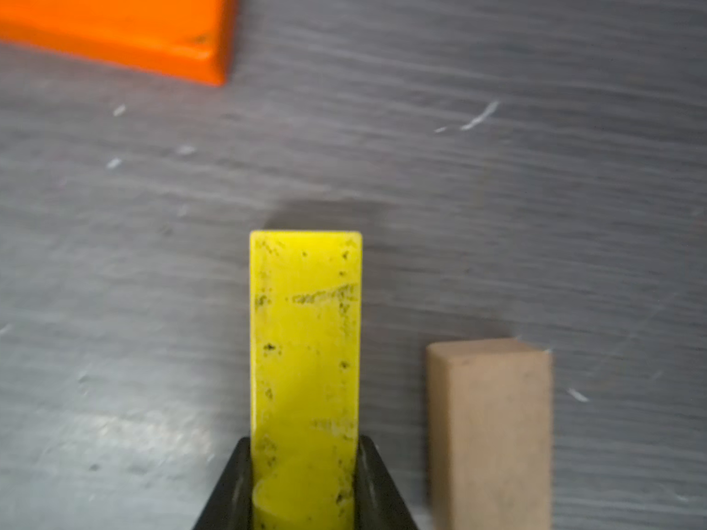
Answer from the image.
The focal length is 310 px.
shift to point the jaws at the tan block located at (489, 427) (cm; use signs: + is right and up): (5.0, 1.4)
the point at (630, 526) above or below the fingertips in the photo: below
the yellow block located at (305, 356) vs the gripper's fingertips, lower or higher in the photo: higher
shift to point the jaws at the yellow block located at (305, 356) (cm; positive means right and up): (-0.1, 3.7)
